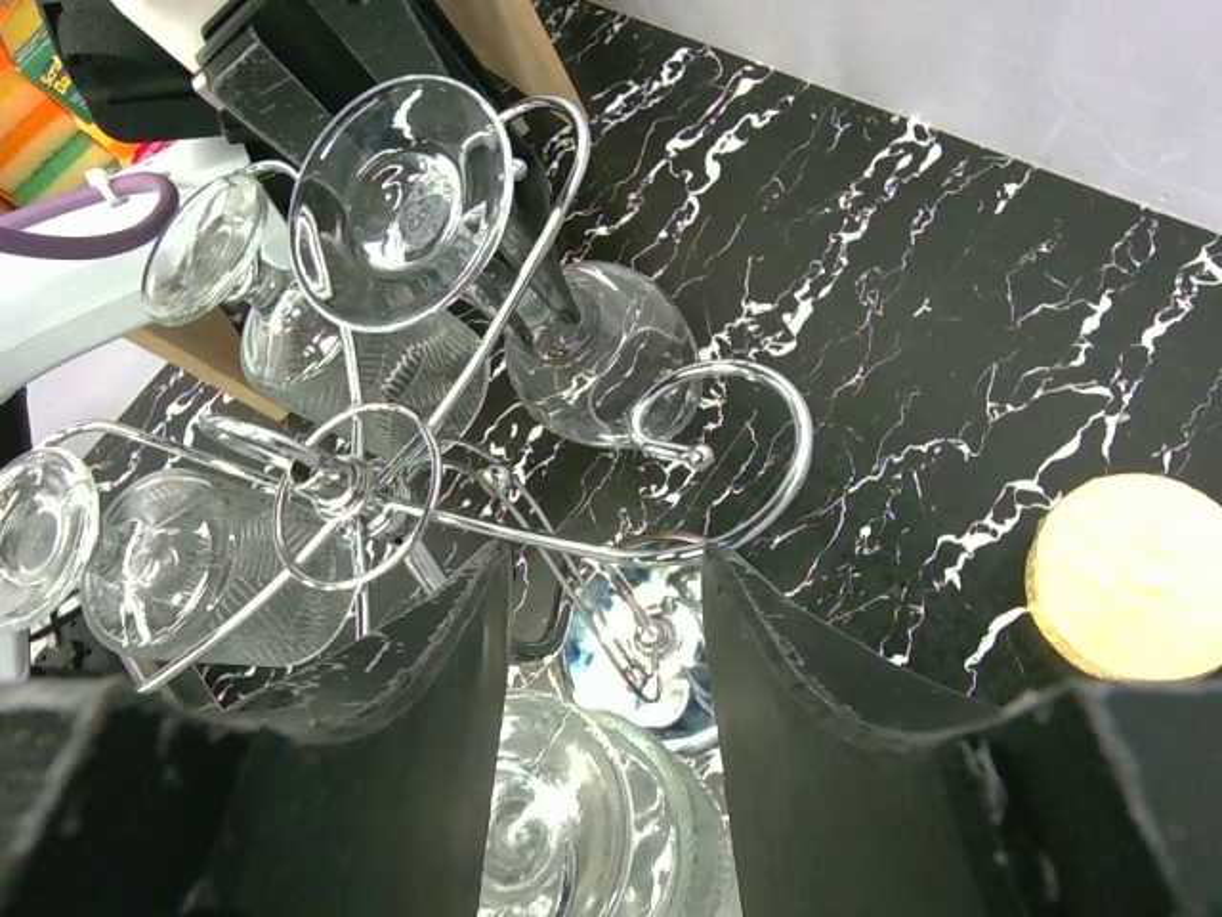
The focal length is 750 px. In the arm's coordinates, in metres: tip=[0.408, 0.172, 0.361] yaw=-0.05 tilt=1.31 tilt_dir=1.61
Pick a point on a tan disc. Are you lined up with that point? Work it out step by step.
Tan disc: pixel (1127, 554)
Going straight down, the gripper lands at: (805, 723)
Gap right in the image ≈ 0.178 m
Gap up in the image ≈ 0.072 m
Image right, in the arm's axes = (cos(yaw), sin(yaw)) = (cos(-0.05), sin(-0.05)) = (0.999, -0.050)
Image up, in the arm's axes = (-sin(yaw), cos(yaw)) = (0.050, 0.999)
Move = gap right × image right + gap up × image up = 0.178 × (0.999, -0.050) + 0.072 × (0.050, 0.999) = (0.181, 0.063) m
Target = tip + move = (0.408, 0.172) + (0.181, 0.063) = (0.589, 0.235) m
Length of the move = √(0.181² + 0.063²) = 0.192 m
Lined up (within 0.02 m)? 0.192 ≥ 0.02, so no
